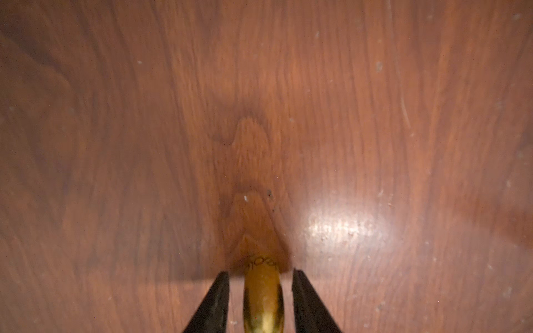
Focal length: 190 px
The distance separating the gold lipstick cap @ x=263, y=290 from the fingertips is 13 mm.
